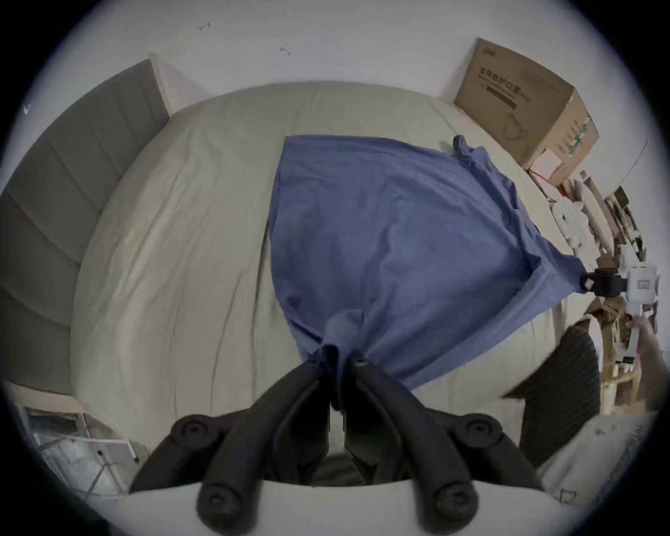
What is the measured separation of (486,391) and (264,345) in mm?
316

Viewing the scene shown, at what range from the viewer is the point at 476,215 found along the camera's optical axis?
0.308m

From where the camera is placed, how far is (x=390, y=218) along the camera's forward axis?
11.04 inches

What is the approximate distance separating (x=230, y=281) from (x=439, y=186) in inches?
15.24

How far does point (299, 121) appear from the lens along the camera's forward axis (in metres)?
0.405

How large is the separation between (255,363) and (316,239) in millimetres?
169

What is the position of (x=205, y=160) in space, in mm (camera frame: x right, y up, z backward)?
(-279, 233, -327)

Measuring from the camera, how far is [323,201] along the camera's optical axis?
284 mm

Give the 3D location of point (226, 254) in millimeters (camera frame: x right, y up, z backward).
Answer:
(-144, 19, -238)

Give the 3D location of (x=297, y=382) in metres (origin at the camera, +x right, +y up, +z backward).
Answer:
(-0.016, -0.049, -0.075)

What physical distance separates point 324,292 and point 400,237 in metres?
0.132

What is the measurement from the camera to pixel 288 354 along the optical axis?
0.197 m

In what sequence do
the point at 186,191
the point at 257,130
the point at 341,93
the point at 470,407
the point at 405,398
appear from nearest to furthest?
1. the point at 405,398
2. the point at 470,407
3. the point at 186,191
4. the point at 257,130
5. the point at 341,93

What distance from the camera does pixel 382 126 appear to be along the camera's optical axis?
1.376 ft

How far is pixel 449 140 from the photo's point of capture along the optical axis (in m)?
0.441

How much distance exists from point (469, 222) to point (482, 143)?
0.512 meters

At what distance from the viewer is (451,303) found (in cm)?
23.9

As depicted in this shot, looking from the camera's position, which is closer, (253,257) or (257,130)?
(253,257)

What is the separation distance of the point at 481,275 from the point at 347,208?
0.760 ft

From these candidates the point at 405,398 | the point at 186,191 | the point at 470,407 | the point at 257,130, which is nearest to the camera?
the point at 405,398

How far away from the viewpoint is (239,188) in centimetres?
29.0

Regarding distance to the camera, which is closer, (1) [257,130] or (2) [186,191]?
(2) [186,191]
